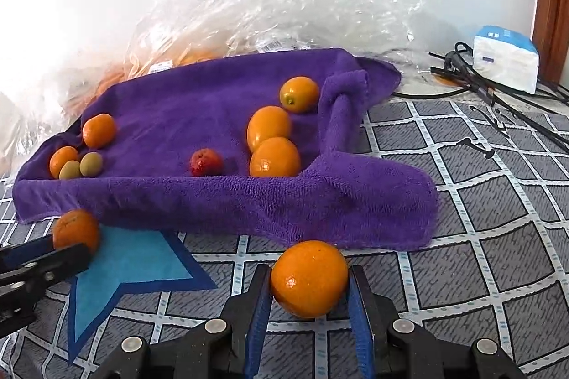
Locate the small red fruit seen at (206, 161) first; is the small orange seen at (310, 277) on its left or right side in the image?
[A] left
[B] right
[B]
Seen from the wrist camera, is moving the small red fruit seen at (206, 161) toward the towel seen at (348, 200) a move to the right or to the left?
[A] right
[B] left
[A]
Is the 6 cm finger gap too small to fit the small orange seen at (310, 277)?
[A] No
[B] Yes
[A]
